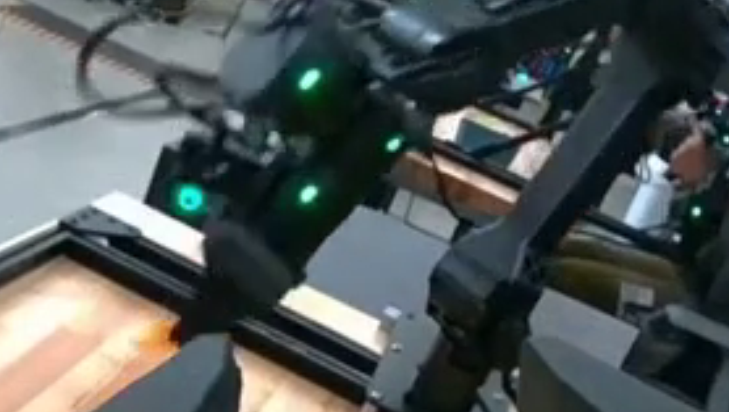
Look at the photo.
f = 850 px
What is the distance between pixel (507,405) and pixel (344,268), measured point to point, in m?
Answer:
Approximately 0.968 metres
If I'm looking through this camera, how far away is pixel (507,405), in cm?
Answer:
Approximately 75.3 centimetres
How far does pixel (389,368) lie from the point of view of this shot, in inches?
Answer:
Approximately 30.1 inches
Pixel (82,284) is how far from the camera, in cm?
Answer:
Approximately 72.0 centimetres
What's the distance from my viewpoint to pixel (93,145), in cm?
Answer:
Approximately 366.4 centimetres
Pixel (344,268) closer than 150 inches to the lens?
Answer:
Yes
